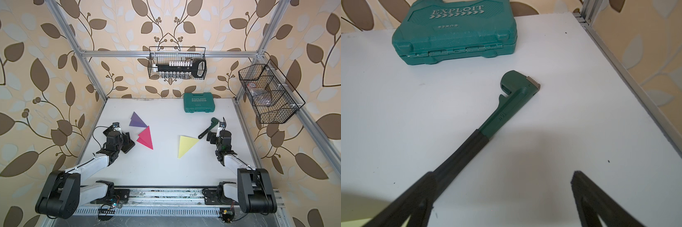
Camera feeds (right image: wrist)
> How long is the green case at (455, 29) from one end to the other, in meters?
0.249 m
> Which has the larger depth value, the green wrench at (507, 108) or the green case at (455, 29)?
The green case
